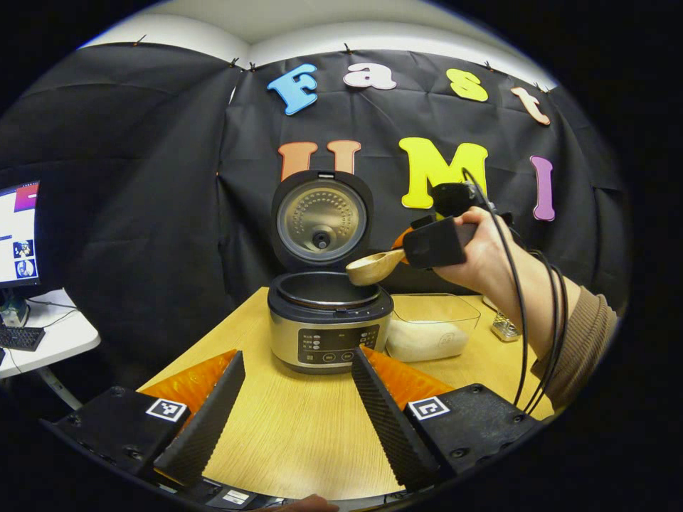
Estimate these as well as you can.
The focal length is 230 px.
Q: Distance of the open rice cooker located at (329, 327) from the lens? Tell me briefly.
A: Depth: 28.2 cm.
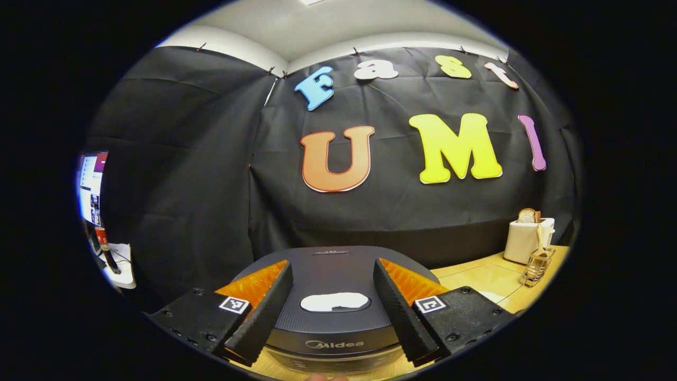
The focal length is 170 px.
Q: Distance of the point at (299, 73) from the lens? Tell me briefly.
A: Depth: 78.3 cm.
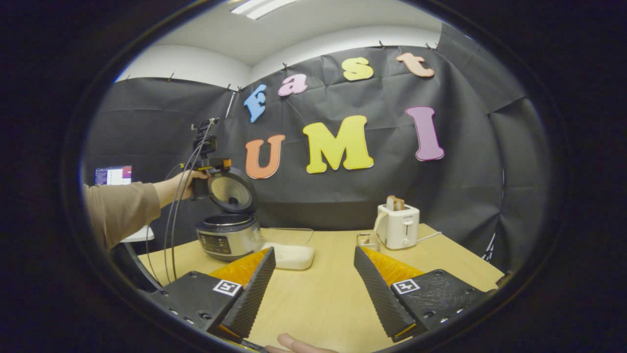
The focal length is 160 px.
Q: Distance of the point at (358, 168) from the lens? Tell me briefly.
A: Depth: 76.8 cm.
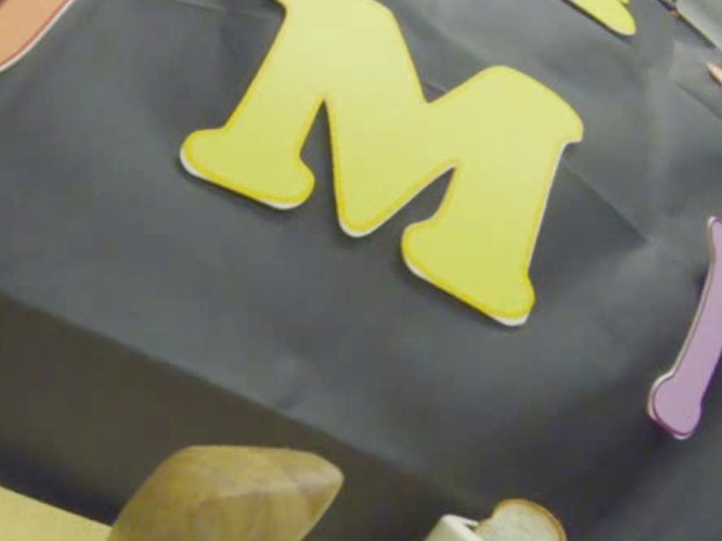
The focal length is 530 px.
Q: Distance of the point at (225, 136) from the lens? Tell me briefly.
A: Depth: 47.0 cm.
